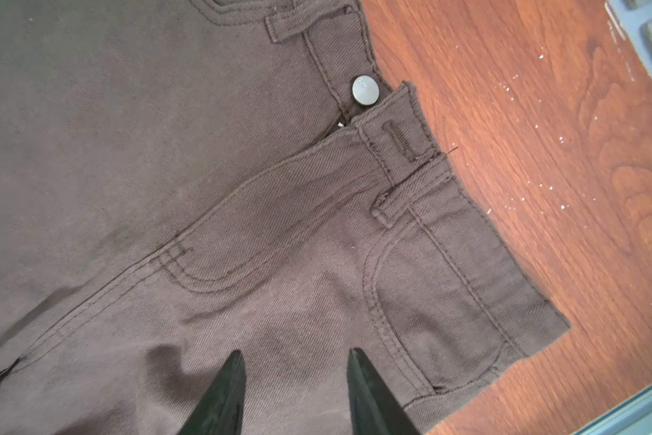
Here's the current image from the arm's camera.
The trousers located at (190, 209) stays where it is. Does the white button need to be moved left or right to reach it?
Left
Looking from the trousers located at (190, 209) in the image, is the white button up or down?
Up
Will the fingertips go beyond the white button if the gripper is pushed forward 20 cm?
Yes
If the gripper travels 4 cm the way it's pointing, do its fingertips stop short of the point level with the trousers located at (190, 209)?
Yes
